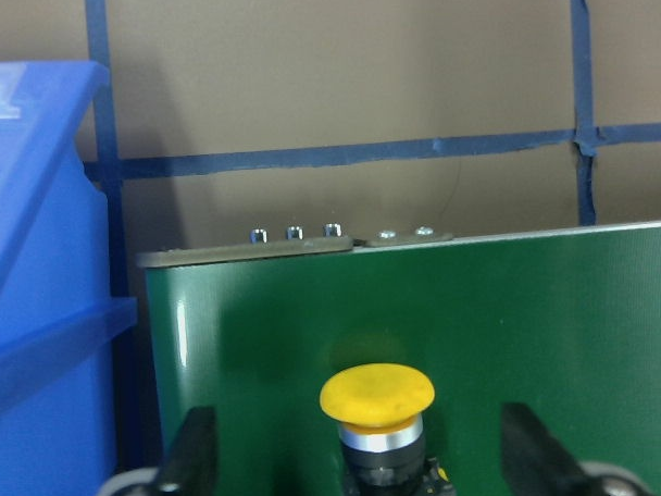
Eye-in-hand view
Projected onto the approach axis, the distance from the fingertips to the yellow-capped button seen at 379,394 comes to 1.8 centimeters.
